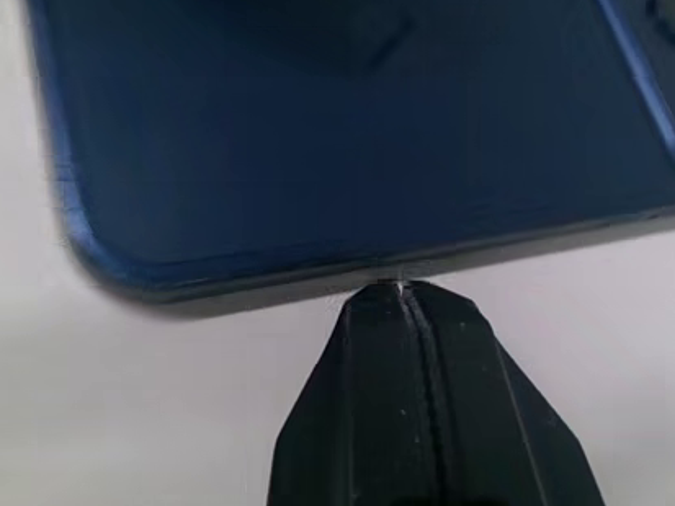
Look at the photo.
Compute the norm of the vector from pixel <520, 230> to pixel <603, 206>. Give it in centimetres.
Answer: 2.3 centimetres
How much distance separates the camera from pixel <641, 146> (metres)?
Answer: 0.140 metres
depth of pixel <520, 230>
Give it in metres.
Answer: 0.117 metres
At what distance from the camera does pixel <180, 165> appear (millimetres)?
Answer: 98 millimetres
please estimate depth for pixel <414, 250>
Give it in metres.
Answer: 0.106 metres
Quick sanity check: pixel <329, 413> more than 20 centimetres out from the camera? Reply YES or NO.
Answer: NO
